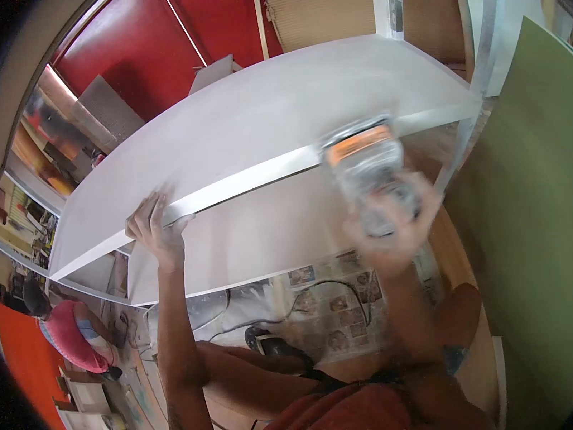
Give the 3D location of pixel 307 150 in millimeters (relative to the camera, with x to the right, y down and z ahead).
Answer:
(26, -80, 266)

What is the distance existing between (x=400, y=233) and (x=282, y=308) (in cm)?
70.3

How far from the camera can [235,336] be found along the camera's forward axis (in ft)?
2.55

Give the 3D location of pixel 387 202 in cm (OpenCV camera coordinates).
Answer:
(9.3, -1.1, 18.9)

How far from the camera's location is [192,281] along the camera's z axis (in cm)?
86.4

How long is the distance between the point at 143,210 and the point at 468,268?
1.01 metres

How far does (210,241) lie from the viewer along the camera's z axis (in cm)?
88.6

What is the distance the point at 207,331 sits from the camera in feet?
2.73

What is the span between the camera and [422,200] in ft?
0.65

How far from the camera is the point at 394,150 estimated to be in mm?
214

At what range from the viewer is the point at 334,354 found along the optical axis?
2.194 ft

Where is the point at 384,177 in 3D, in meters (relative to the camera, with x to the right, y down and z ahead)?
(0.106, -0.041, 0.221)

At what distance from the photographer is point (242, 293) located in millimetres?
859

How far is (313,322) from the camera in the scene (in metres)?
0.75
